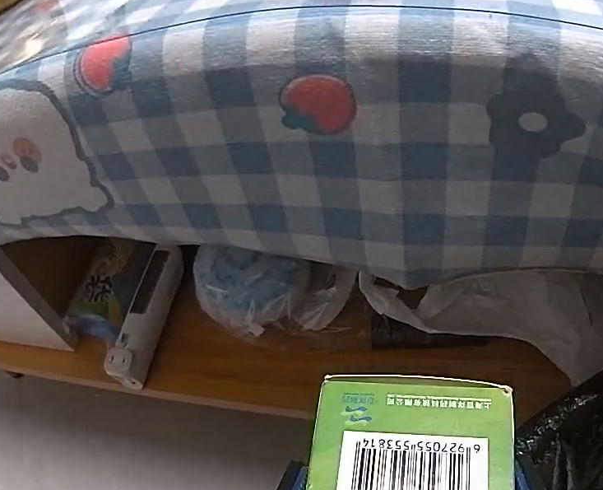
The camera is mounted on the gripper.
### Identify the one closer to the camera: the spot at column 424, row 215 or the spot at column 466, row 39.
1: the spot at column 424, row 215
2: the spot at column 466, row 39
2: the spot at column 466, row 39

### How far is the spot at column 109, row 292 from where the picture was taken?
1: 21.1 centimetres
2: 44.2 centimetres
2: 44.2 centimetres

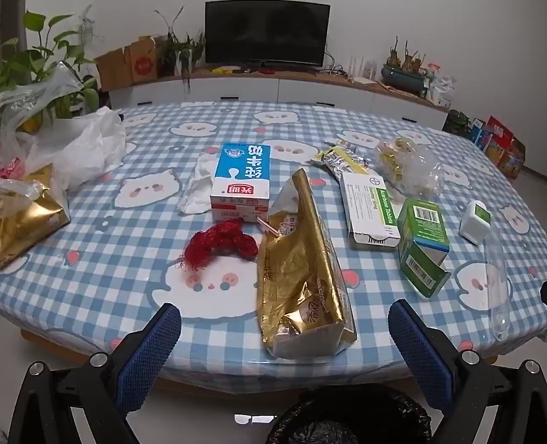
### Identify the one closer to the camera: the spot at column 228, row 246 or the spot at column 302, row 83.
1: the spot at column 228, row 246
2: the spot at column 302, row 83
1: the spot at column 228, row 246

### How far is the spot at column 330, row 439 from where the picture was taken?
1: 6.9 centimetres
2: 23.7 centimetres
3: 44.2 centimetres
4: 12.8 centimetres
3: 44.2 centimetres

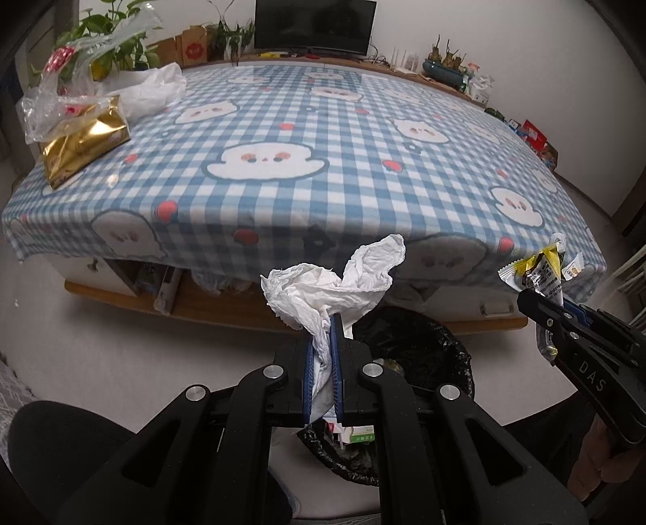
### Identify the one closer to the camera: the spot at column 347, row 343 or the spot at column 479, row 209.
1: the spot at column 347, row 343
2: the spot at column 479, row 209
1: the spot at column 347, row 343

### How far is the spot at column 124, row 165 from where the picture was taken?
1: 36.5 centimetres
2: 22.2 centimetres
2: 22.2 centimetres

